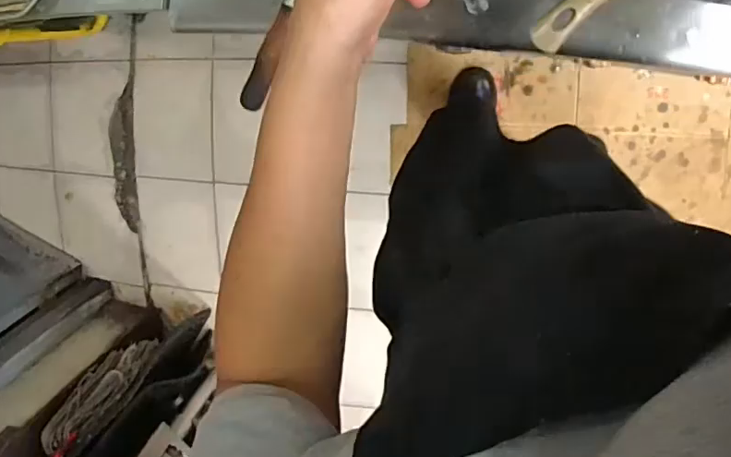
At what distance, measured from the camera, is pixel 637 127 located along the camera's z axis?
117.0cm

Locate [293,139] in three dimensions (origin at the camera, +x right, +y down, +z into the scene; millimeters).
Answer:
(-41, -48, 313)

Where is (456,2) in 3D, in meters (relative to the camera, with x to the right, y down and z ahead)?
(0.078, -0.210, 0.495)

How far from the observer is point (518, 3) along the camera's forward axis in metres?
0.49

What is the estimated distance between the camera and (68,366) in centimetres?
116.7

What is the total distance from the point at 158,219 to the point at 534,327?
54.76 inches

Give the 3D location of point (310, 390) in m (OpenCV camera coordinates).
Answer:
(-0.040, 0.105, 0.362)

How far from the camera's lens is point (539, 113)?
1.20 m

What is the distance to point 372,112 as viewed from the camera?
130.8cm

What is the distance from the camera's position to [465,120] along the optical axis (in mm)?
741

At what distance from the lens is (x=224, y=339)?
342 millimetres

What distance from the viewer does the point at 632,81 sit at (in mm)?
1148

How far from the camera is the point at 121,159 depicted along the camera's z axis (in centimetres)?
143.4
